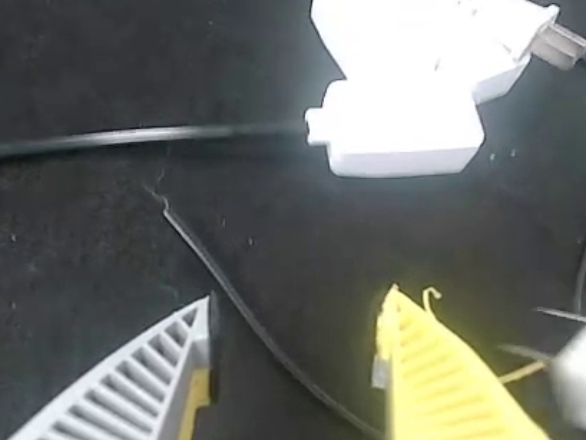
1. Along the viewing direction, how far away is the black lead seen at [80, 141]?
206 millimetres
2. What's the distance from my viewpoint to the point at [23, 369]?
172 millimetres
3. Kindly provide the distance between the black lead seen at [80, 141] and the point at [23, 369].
73 millimetres
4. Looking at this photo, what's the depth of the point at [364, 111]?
213 millimetres
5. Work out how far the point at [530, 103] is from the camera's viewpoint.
251 millimetres
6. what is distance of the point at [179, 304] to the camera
188 millimetres
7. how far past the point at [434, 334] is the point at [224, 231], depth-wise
82 millimetres
